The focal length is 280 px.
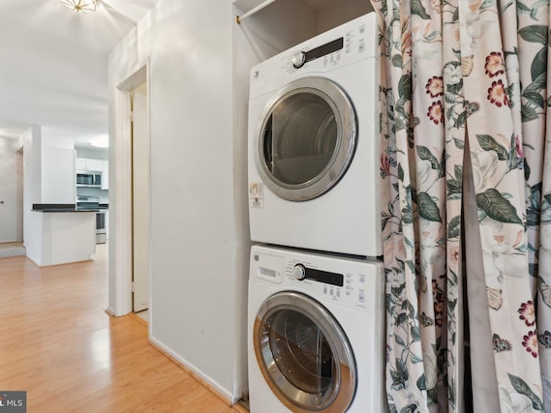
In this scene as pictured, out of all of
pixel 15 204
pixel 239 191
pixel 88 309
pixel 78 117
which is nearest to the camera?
pixel 239 191

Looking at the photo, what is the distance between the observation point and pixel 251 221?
1378mm

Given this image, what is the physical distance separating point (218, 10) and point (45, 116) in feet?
14.5

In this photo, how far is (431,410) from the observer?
959mm

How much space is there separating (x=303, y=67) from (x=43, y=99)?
4203mm

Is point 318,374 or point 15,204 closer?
point 318,374

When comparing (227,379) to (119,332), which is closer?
(227,379)

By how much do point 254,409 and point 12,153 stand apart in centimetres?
759

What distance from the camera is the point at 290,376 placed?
122 cm

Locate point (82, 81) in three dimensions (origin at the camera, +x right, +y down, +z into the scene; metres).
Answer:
(-2.25, -1.46, 3.22)

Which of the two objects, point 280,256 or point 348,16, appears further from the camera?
point 348,16

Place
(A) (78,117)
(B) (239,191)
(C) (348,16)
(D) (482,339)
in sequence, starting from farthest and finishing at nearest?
(A) (78,117) > (C) (348,16) > (B) (239,191) > (D) (482,339)

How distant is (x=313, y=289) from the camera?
3.61 ft

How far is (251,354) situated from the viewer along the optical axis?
1325 mm

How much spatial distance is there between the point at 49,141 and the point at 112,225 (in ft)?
13.2

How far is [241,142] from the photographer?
1.50 m

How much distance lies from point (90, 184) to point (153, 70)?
6424mm

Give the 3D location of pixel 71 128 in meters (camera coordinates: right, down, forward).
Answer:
(-3.72, -1.43, 5.03)

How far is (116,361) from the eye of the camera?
1871 mm

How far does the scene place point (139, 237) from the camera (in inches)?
106

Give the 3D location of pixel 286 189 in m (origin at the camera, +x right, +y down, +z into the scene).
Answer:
(0.04, -0.07, 1.19)

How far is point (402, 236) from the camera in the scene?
994 millimetres

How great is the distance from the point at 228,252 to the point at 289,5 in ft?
5.10
